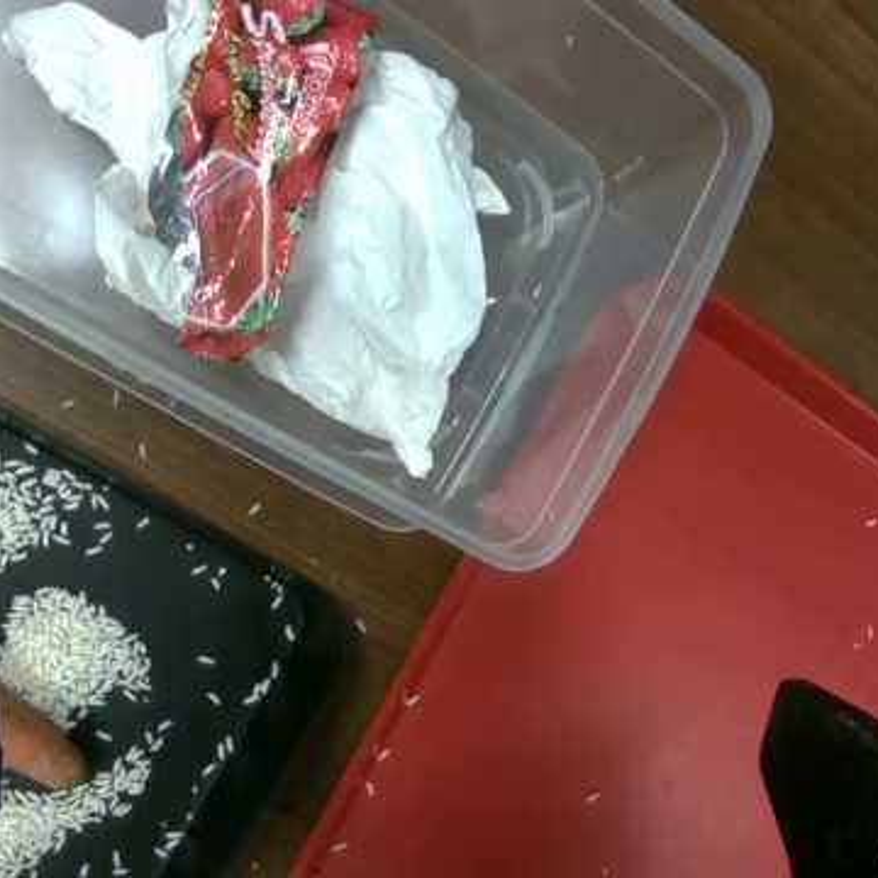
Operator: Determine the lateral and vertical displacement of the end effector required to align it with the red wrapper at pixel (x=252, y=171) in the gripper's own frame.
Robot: It's 47 mm left and 35 mm up in the gripper's frame.
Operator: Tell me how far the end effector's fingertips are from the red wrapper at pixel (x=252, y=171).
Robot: Estimated at 228 mm.
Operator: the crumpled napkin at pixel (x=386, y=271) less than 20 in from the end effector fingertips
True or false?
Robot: True
